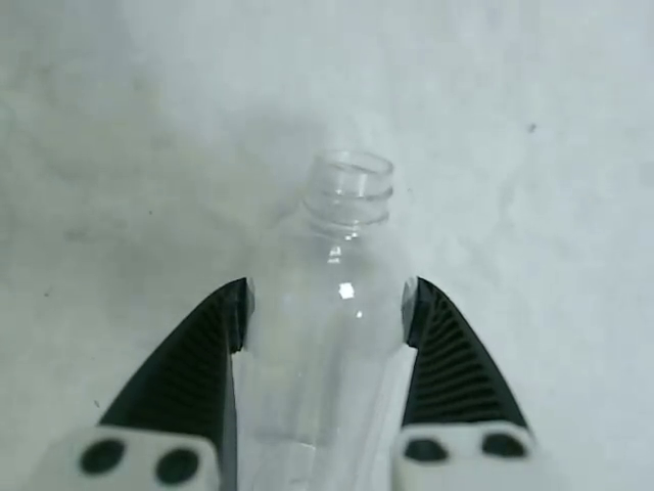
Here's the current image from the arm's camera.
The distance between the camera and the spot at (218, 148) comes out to 14.6cm.
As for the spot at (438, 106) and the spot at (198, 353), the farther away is the spot at (438, 106).
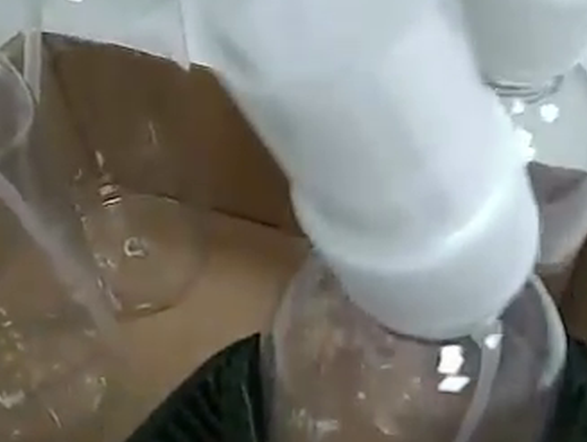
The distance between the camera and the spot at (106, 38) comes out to 16.4cm.
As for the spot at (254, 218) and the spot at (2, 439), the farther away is the spot at (254, 218).
